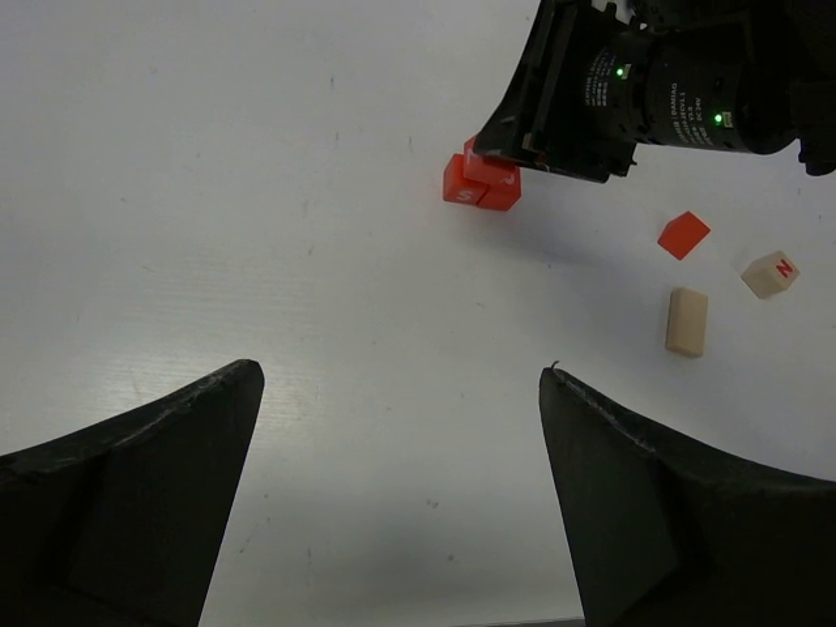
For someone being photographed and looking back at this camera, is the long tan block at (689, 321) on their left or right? Left
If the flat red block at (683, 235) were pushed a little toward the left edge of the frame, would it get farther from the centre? No
